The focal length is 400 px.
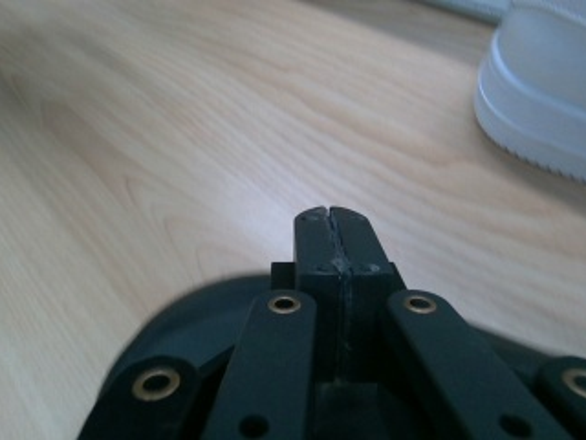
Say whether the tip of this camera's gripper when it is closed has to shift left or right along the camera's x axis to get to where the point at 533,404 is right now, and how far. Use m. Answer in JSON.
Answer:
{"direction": "right", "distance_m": 0.021}

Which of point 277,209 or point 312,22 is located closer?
point 277,209

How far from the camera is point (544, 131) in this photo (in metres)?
0.18

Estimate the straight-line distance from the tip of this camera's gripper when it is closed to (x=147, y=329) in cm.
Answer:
11.5

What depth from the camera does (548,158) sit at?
190 millimetres

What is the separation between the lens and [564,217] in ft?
0.61

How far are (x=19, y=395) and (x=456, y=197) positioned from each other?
236 millimetres

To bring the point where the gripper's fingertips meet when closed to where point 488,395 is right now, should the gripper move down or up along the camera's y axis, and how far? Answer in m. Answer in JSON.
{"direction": "down", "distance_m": 0.017}

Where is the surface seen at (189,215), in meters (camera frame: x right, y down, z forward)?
(-0.059, -0.003, 0.227)

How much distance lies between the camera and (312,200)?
0.22 metres

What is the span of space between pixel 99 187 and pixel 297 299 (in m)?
0.22

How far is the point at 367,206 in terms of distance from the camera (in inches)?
8.22

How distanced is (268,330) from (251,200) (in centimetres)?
16.3

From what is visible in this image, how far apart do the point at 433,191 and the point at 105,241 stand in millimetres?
184

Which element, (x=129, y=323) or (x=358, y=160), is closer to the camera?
(x=129, y=323)

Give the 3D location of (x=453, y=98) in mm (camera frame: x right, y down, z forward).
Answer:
(96, -73, 236)

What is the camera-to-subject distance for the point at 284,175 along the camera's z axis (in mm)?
229

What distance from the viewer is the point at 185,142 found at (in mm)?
258

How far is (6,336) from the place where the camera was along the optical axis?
0.21 meters

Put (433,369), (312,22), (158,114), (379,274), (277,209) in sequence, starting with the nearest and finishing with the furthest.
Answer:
(433,369) → (379,274) → (277,209) → (158,114) → (312,22)

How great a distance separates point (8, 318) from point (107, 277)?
0.188 feet

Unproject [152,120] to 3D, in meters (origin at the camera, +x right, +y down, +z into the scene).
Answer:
(-0.097, -0.069, 0.276)

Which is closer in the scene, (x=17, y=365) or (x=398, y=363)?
(x=398, y=363)

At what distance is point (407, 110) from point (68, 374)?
0.23 meters

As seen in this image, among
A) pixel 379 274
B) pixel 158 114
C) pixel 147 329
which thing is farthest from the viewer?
pixel 158 114

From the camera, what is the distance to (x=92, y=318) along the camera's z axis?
205 millimetres

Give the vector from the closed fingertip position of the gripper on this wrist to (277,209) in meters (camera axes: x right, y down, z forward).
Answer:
(-0.018, -0.012, 0.106)
